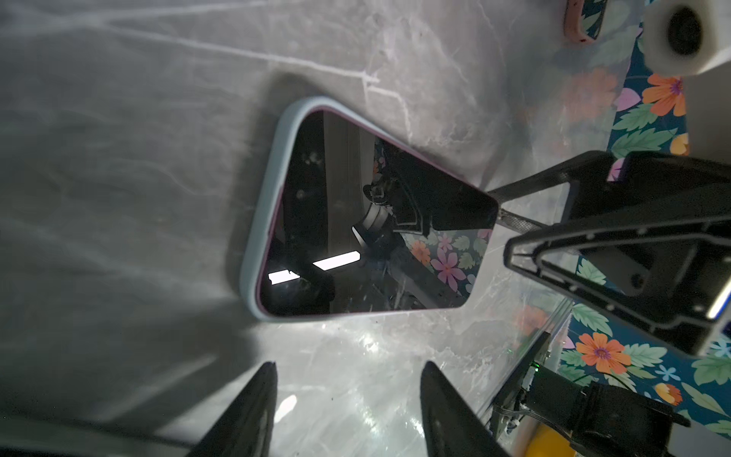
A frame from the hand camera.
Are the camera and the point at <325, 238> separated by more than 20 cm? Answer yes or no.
No.

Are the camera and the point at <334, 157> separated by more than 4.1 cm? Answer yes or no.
Yes.

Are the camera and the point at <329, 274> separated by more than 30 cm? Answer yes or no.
No.

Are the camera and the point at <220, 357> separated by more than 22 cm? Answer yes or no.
No.

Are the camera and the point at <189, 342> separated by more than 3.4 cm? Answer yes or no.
Yes.

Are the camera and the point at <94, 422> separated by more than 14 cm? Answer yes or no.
No.

